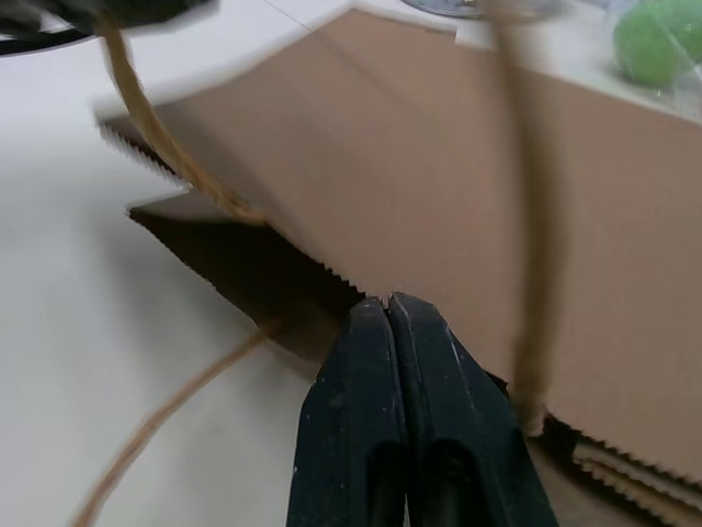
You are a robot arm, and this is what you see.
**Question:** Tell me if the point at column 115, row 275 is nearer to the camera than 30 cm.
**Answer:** Yes.

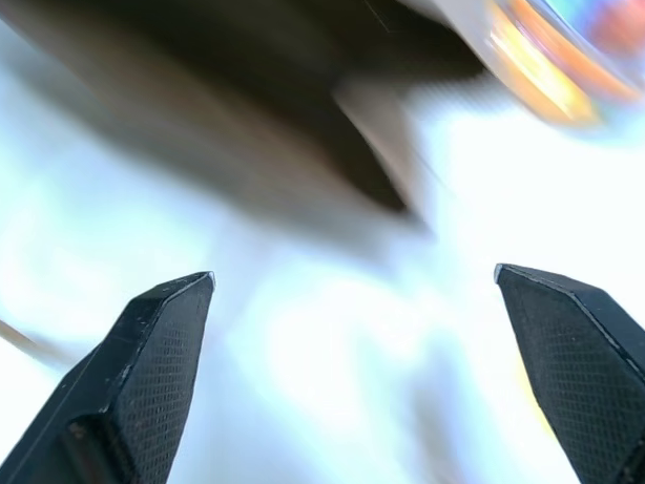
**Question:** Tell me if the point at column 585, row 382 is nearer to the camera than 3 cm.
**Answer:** No.

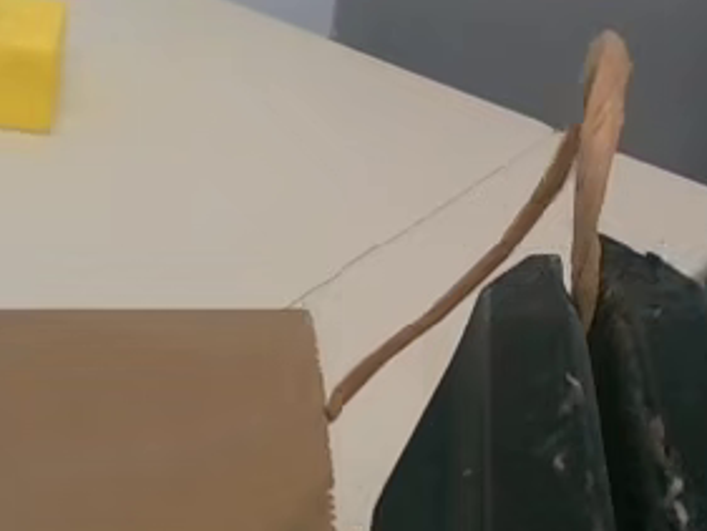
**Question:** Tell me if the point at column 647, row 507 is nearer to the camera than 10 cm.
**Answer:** Yes.

